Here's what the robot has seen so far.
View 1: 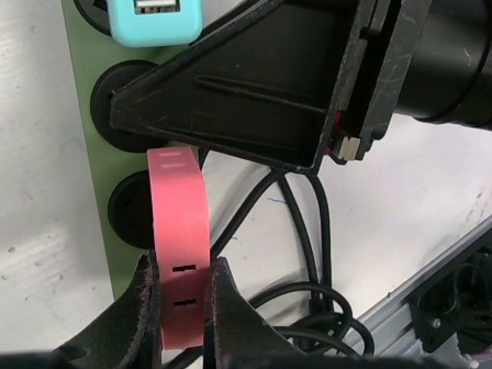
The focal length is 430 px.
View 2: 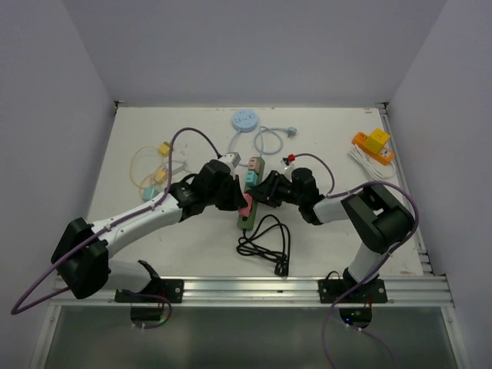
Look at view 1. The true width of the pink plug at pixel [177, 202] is 0.6 inches.
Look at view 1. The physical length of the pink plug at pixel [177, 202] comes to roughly 2.7 inches.
